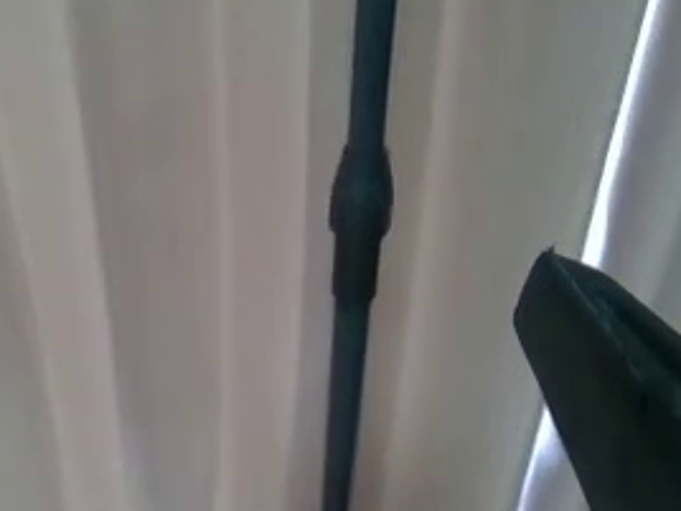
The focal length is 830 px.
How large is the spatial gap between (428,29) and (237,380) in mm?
387

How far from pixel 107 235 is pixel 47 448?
352 mm

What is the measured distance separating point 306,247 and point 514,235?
0.156 metres

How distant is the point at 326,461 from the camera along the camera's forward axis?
585mm

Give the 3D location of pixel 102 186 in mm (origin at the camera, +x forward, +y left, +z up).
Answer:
(651, 189, 56)

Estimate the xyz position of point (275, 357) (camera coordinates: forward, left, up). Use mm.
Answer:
(767, 61, -92)

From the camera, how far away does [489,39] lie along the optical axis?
2.000 feet

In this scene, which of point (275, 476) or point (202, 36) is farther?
point (275, 476)

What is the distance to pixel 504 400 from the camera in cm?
76.4

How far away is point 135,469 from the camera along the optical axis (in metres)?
0.840

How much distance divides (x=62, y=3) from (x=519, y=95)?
320 millimetres

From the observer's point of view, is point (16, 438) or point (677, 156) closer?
point (677, 156)

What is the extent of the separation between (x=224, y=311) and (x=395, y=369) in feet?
0.538

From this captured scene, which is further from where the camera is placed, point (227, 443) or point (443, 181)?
point (227, 443)

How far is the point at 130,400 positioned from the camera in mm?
786

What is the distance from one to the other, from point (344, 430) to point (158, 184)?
0.254m

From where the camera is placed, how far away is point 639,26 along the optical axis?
578 mm

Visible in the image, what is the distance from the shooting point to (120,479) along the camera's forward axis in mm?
849

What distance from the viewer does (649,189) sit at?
0.635m

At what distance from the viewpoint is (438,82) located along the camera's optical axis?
63.0 centimetres

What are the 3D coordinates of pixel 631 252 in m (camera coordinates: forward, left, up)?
(0.669, -0.204, 0.000)
